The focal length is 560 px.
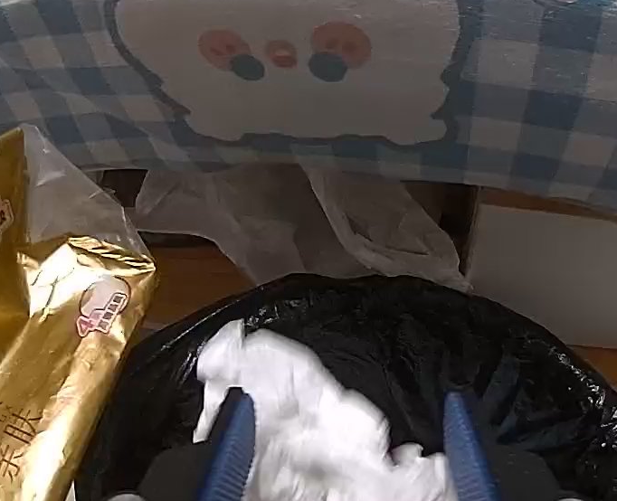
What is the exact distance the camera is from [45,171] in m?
0.168

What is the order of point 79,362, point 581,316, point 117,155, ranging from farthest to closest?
point 581,316, point 117,155, point 79,362

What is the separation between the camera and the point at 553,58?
5.04 inches

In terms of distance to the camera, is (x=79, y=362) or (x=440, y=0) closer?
(x=440, y=0)

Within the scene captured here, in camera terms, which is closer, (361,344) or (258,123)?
(258,123)

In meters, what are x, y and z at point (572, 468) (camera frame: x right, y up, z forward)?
(0.144, -0.121, 0.266)

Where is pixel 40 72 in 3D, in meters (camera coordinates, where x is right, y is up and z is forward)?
(-0.097, 0.064, 0.177)

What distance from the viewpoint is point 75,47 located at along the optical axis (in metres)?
0.164

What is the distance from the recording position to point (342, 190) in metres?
0.318

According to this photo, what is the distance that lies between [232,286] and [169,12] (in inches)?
11.45

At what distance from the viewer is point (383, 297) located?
29.3cm

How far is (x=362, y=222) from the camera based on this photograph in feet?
1.049

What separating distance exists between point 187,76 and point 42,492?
5.22 inches

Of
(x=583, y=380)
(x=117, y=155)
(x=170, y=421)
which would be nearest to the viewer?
(x=117, y=155)

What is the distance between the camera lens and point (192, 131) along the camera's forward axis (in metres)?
0.194

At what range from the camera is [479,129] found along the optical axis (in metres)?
0.159

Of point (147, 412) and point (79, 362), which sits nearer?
point (79, 362)

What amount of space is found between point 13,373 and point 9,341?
1.0 centimetres

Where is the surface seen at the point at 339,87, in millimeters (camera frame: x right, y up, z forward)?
(9, 47, 157)

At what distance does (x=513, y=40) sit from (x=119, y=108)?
13.4 centimetres

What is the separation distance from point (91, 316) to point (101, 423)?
0.122 meters

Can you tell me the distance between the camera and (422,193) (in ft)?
1.039

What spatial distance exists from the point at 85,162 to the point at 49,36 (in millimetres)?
73
